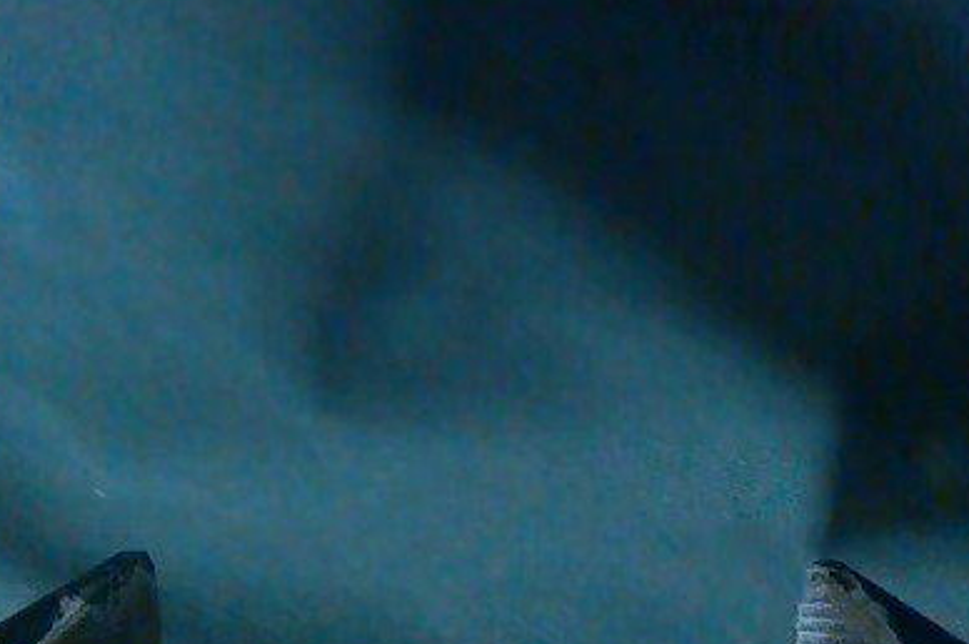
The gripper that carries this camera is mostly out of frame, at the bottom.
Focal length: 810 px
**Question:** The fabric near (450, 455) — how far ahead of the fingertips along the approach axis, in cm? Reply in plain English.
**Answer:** Along the tool axis, the fabric sits beyond the tool tip by 3.3 centimeters.

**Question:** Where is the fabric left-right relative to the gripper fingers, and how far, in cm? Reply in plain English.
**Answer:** The lateral shift required before the jaws line up with the fabric is 0.4 centimeters to the left.

